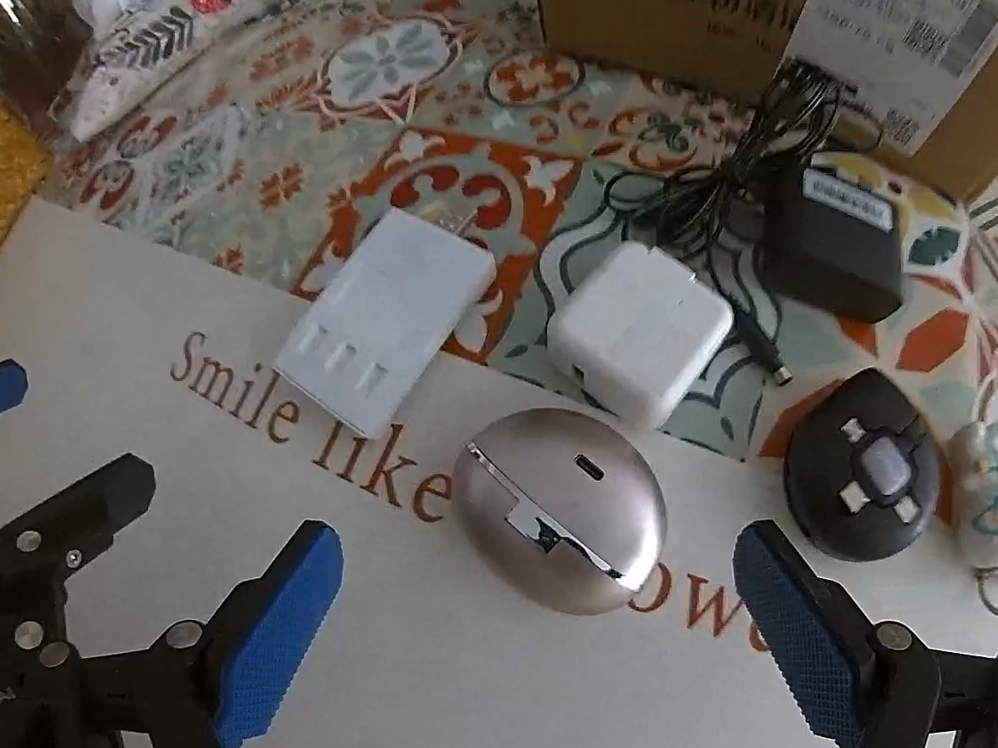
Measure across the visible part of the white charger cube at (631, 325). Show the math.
Physical span ≈ 4.3 cm
Edges: (581, 285), (696, 377)
Span in pixels = sqrt((696 - 581)^2 + (377 - 285)^2) = 147 px
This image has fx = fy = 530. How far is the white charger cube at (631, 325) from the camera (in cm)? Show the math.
Distance = focal length * physical span / span in pixels = 530 * 4.3 / 147 = 15.5 cm
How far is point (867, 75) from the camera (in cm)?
15.8
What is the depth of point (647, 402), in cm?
14.3
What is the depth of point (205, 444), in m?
0.181
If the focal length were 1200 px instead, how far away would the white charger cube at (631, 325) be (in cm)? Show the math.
Distance = focal length * physical span / span in pixels = 1200 * 4.3 / 147 = 35.1 cm
